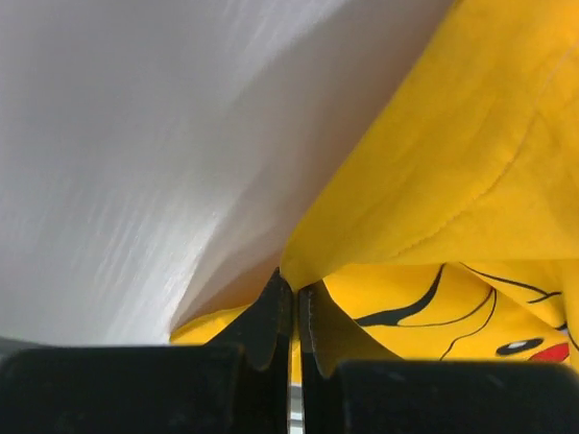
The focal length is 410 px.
Would you say the point at (298, 313) sits under 200mm away from the camera? (yes/no)

Yes.

How far back from the lens is the point at (402, 147)?

The camera is 143mm from the point at (402, 147).

Which one is farther, camera-wise: the point at (573, 390) or the point at (377, 57)?

I think the point at (377, 57).

Could you estimate how much farther the point at (102, 290) is from the camera than the point at (389, 188)?

The gap is 33mm.

